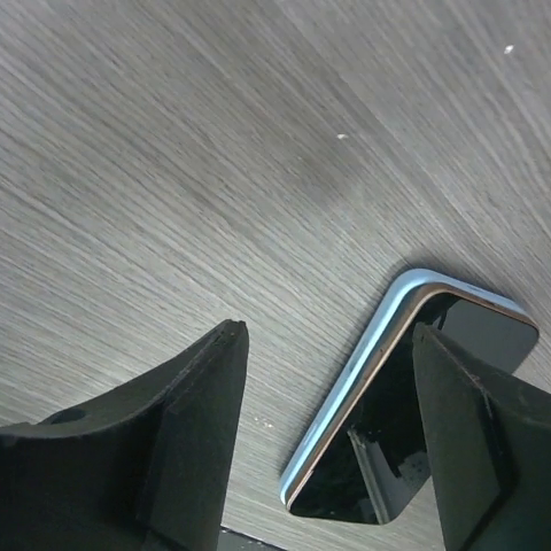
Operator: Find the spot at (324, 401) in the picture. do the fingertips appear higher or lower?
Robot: higher
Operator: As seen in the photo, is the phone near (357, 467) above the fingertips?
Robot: no
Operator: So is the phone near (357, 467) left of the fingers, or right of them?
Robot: right
